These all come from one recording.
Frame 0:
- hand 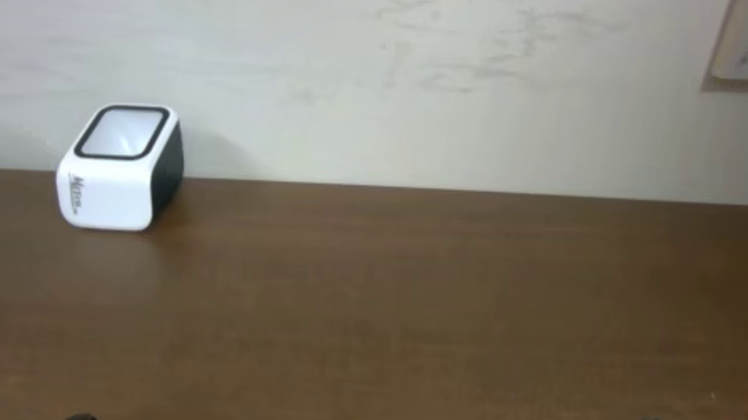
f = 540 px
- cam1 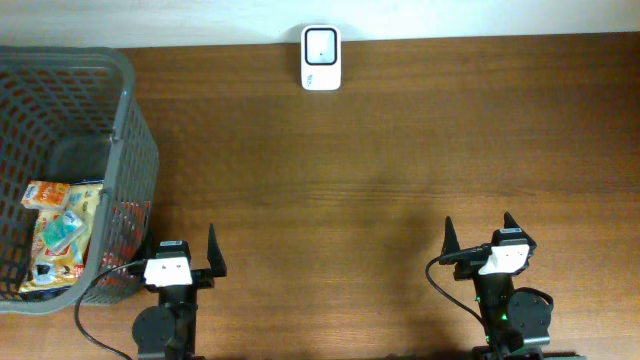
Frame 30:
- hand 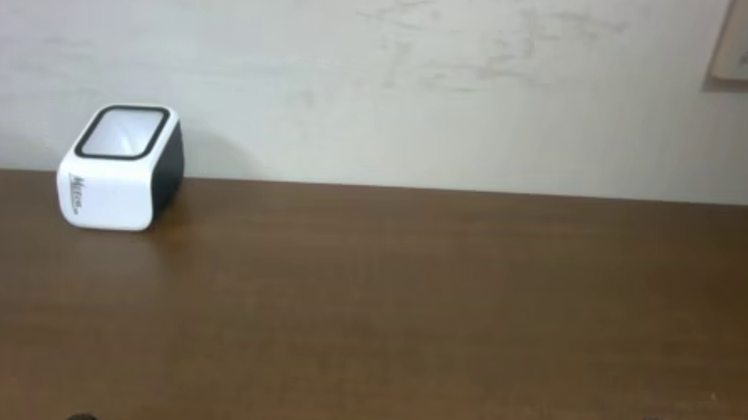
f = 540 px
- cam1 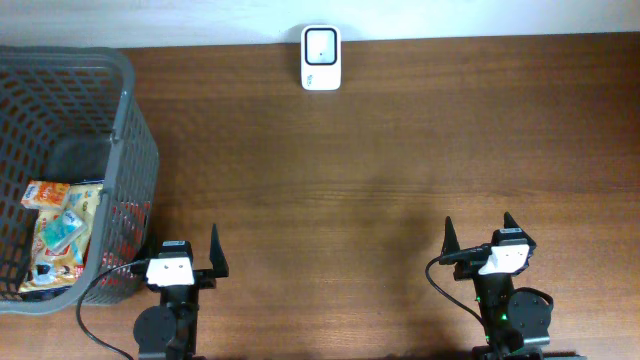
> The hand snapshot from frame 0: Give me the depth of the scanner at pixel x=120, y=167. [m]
0.494 m.
